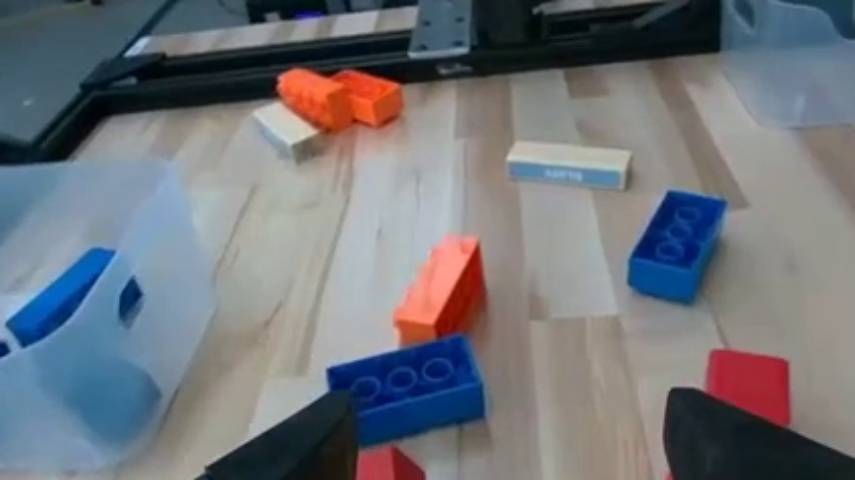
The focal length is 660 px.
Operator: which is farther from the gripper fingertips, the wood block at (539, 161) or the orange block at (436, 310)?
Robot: the wood block
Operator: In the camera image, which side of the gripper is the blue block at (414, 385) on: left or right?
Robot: left
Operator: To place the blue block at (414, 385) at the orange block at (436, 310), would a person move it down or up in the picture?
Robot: up
